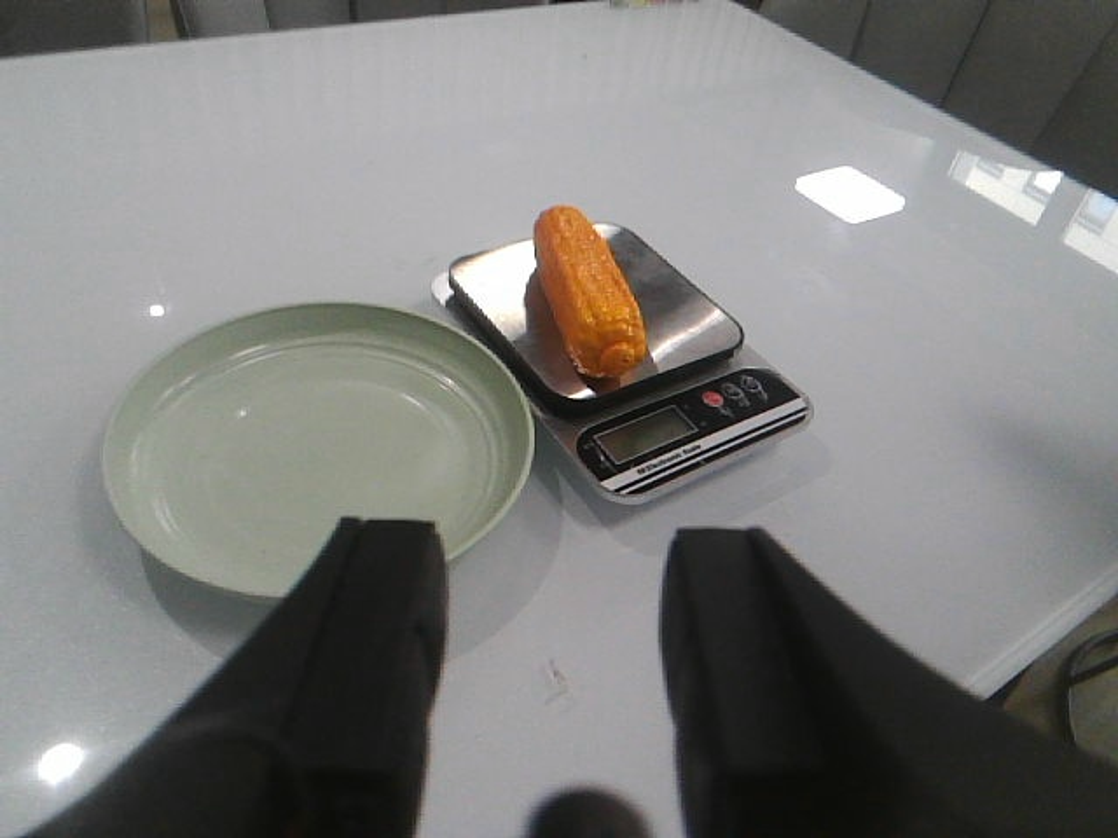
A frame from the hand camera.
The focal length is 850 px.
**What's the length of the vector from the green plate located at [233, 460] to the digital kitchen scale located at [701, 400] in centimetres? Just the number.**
24.4

